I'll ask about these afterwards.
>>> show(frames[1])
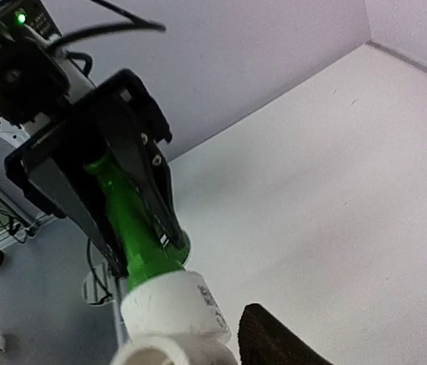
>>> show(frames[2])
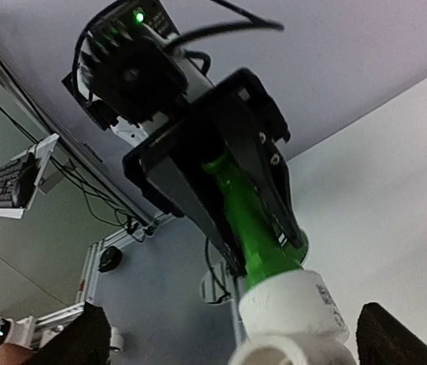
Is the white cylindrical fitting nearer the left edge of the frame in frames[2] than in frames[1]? No
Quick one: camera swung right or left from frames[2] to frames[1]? Right
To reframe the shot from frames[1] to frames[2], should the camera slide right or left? Left
